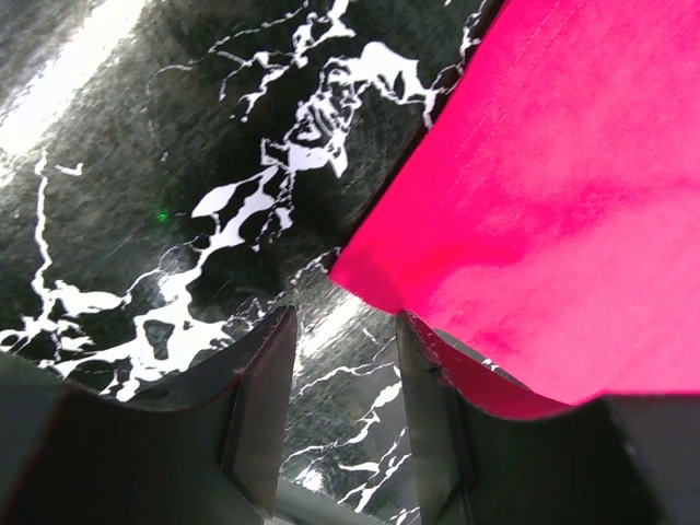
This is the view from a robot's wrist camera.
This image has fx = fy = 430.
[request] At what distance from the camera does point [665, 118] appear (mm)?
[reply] 166
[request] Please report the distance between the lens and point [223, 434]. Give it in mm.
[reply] 71
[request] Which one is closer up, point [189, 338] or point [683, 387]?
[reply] point [189, 338]
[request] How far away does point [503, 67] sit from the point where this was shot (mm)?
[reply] 141
